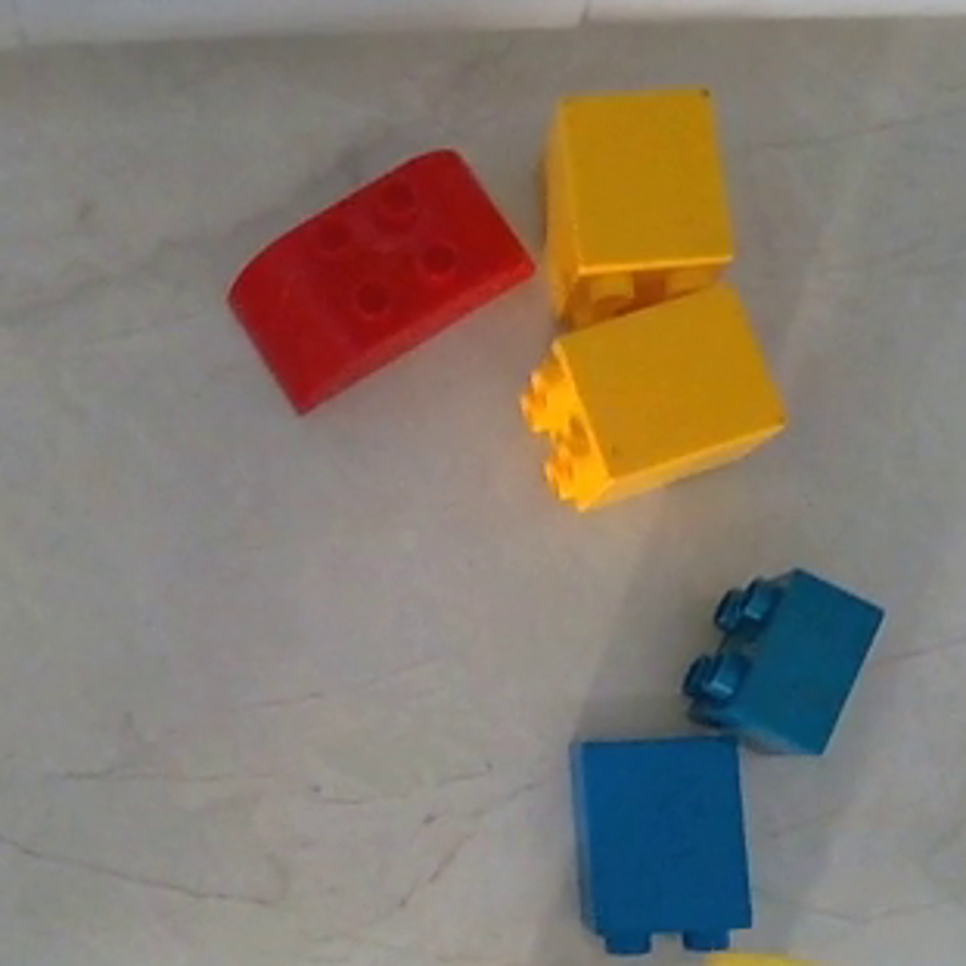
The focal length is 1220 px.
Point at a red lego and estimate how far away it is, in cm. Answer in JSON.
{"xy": [392, 262], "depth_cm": 26.0}
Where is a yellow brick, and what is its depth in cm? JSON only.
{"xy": [647, 399], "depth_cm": 24.2}
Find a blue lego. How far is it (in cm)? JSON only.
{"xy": [663, 852], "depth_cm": 24.4}
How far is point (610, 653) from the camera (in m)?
0.266
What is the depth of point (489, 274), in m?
0.260
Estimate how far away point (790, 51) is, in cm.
28.7
